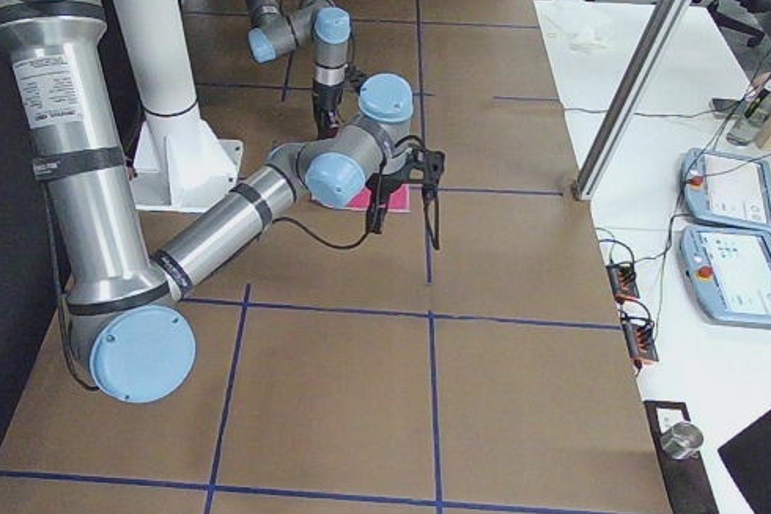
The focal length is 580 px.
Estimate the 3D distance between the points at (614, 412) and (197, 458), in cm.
78.9
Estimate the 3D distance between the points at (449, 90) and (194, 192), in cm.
82.9
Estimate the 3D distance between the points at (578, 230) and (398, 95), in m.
0.778
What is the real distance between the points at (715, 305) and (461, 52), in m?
1.068
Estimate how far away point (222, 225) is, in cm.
84.8
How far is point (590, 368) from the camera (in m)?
1.163
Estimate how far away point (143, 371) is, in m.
0.650
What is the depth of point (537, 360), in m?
1.180
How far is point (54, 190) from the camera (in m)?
0.613
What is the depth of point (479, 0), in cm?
203.2
